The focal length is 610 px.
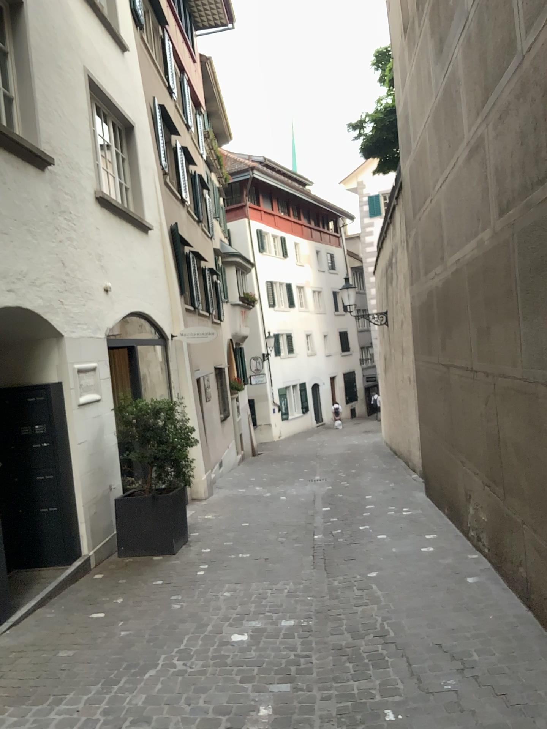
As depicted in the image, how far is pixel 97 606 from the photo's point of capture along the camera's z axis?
4.68 metres

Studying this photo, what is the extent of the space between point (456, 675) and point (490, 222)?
2579 mm

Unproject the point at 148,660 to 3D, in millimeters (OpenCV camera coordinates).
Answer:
(-747, 1763, 3621)

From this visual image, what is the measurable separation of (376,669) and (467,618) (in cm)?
81

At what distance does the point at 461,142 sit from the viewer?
4.42 metres

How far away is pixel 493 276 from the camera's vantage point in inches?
150

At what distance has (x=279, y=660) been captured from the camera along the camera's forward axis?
3.50 meters

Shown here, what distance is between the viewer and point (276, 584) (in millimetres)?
4867

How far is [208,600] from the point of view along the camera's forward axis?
182 inches

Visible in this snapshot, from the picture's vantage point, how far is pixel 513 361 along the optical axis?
11.8 feet

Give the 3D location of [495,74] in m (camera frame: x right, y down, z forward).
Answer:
(1.30, -1.70, 3.61)

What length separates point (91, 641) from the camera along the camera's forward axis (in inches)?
157

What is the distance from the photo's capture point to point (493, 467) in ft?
14.1

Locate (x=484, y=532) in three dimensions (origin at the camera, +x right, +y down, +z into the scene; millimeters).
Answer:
(1598, 1297, 4668)
